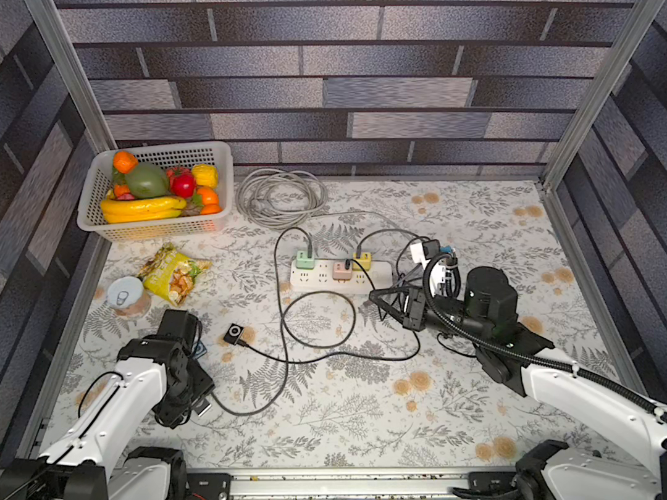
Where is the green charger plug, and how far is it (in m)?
(303, 262), 0.989 m
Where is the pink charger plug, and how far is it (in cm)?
(341, 275), 98.7 cm
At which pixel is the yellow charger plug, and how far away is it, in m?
(365, 259), 0.983 m
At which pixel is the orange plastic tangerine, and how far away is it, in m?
(125, 162), 1.104 m
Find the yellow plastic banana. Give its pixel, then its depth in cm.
(117, 210), 106.5 cm
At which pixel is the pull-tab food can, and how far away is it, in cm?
(127, 297), 93.9 cm
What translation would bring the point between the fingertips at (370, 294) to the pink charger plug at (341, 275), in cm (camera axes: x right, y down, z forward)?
-3.6, -0.8, 21.5
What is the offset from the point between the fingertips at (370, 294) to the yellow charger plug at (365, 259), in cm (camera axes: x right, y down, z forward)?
1.7, -4.2, 21.2
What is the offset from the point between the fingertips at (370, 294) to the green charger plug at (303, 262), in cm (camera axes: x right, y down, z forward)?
-12.0, -3.5, 21.8
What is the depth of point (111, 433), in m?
0.480
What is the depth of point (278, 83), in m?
1.054
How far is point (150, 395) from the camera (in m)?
0.570
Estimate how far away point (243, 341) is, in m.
0.936
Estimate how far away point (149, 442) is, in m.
0.816
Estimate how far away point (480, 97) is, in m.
1.092
